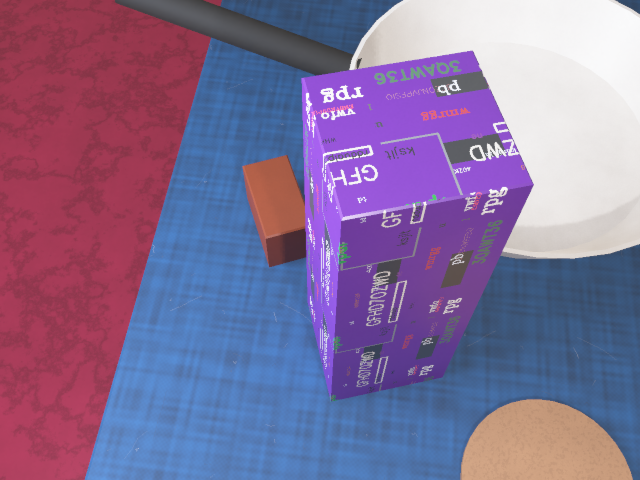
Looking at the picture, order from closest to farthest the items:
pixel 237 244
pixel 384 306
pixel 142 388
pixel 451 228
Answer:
pixel 451 228 → pixel 384 306 → pixel 142 388 → pixel 237 244

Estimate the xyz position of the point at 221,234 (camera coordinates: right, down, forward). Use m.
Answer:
(-0.064, -0.004, 0.453)

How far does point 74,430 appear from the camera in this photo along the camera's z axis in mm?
1272

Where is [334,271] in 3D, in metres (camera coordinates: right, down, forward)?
(0.006, 0.012, 0.269)

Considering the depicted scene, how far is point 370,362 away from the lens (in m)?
0.35

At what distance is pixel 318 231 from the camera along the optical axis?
0.975 ft

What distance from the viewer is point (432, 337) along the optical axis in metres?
0.34

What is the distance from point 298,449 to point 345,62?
25.3cm

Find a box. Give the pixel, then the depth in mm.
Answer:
(403, 214), 232 mm

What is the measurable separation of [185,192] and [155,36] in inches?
56.47

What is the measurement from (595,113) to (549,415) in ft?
0.76

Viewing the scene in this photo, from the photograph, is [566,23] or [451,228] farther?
[566,23]

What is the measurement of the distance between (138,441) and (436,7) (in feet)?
1.19

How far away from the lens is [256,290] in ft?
1.42

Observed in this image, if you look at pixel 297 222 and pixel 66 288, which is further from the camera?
pixel 66 288

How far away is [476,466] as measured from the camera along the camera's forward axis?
37.6cm

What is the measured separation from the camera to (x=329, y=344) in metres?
0.34

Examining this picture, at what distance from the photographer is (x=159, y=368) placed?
1.337 feet
